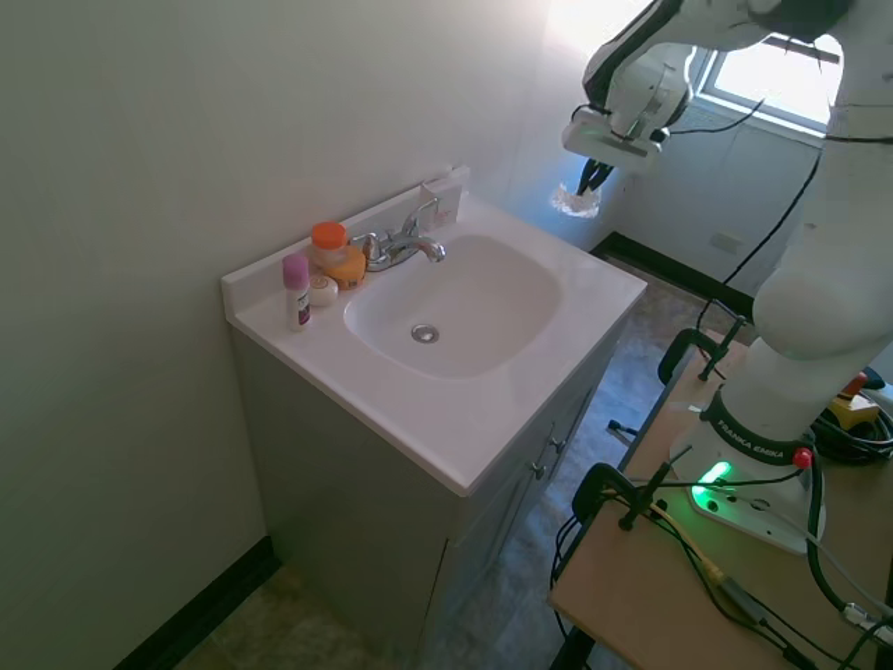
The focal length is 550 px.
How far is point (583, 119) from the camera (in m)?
1.041
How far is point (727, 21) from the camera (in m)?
0.691
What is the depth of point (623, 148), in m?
1.083
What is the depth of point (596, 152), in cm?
109.1
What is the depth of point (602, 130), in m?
1.056
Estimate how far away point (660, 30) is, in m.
0.761
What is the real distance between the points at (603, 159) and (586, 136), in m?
0.066
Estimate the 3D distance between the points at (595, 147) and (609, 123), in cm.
5.4
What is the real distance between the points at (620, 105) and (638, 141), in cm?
17.2
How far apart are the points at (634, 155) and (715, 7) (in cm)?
40.6
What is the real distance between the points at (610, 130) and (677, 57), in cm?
17.6
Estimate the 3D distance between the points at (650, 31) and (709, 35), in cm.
8.2
